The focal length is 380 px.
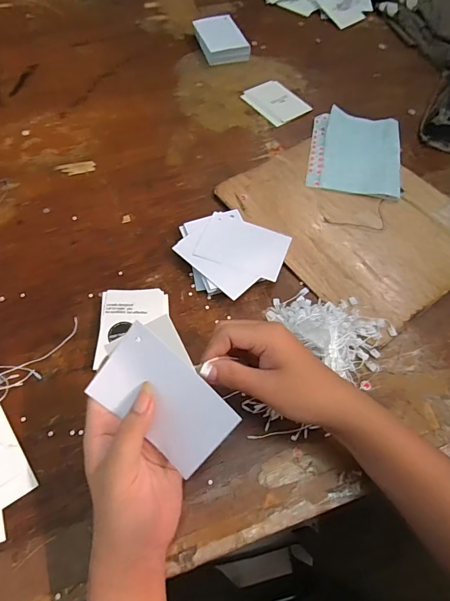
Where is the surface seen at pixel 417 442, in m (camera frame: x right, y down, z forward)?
(0.152, 0.112, 0.302)

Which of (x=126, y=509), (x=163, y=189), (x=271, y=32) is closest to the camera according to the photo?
(x=126, y=509)

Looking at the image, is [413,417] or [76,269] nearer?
[413,417]

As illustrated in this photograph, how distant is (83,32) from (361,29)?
1.676 feet

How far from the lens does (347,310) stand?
1.379ft

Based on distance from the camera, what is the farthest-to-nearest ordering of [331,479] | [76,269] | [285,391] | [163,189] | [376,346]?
[163,189], [76,269], [376,346], [331,479], [285,391]

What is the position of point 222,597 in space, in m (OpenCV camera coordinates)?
(-0.004, 0.386, 0.497)

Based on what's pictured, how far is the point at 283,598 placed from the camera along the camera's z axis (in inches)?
20.99

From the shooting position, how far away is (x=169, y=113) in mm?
584

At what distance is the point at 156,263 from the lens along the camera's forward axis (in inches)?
17.89

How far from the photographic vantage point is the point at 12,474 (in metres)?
0.330

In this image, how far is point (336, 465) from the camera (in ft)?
1.158

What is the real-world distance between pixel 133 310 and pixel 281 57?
0.537 metres

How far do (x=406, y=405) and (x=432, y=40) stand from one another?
0.681m

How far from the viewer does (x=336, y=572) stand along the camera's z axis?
0.479 meters

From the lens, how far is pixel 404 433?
0.299m

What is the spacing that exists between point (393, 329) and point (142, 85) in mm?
532

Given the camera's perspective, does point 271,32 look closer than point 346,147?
No

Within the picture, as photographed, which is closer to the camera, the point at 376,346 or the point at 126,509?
the point at 126,509

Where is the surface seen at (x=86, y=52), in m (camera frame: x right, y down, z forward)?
(-0.238, -0.424, 0.660)

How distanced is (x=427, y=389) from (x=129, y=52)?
689mm

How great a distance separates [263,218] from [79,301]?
24.2 centimetres

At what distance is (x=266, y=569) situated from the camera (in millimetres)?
866
